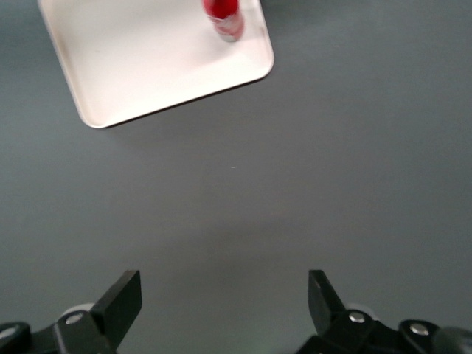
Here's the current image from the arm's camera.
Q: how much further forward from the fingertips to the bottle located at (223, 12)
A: 27.5 cm more.
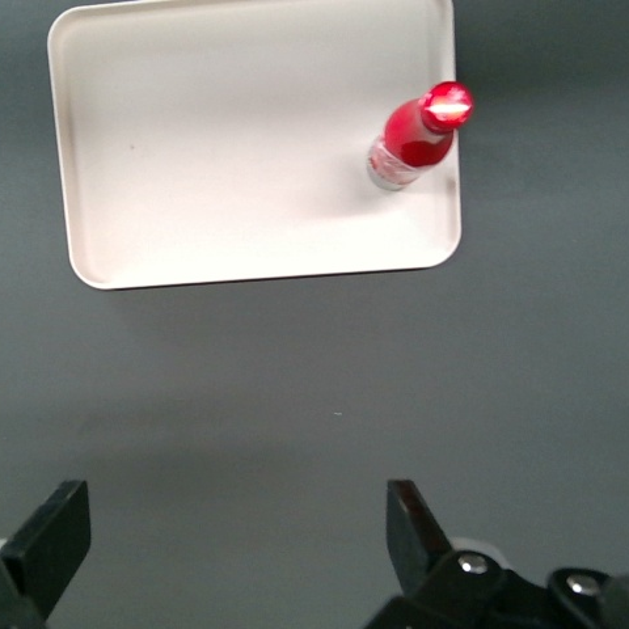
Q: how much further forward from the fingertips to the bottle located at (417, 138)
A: 21.1 cm more.
